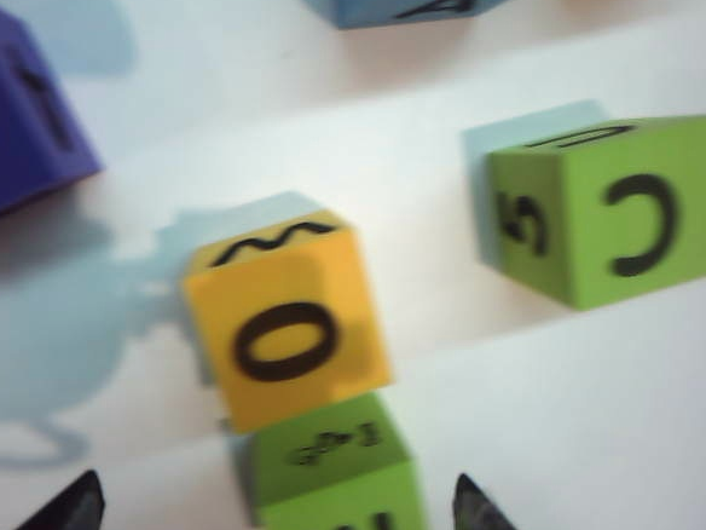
Hey, is the yellow-orange cube at (x=288, y=328) within 10 centimeters of your fingertips right now? (Y/N) Answer: Y
